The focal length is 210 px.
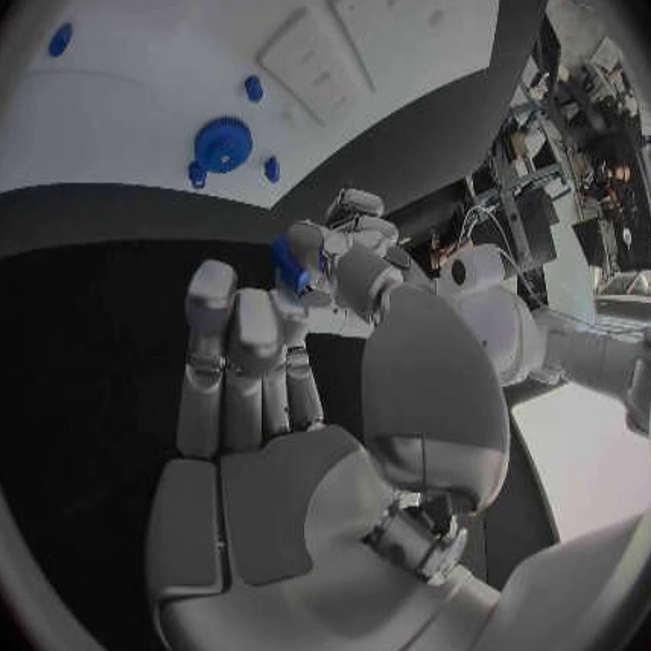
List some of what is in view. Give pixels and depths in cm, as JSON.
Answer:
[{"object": "blue gear", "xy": [221, 145], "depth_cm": 15.1}]

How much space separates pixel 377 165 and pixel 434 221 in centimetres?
137.8

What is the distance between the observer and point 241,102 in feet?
0.436

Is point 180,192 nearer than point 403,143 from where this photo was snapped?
Yes

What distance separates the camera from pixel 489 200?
0.868 metres

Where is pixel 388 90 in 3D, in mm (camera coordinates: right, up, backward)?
(73, 214, -166)

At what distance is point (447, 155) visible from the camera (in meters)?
0.345

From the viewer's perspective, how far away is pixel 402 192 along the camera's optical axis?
19.11 inches

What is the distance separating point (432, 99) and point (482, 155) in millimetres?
327

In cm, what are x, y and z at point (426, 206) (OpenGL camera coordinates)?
(74.1, 68.9, -128.3)

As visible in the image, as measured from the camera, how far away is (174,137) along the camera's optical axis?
0.128 m

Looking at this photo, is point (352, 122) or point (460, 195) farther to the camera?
point (460, 195)

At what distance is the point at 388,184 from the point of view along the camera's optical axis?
421 mm

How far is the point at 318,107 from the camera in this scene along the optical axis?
164 millimetres

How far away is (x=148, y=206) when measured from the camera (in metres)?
0.188

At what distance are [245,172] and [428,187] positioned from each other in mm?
517

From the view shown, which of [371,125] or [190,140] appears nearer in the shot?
[190,140]

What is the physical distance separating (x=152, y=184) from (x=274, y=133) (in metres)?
0.150
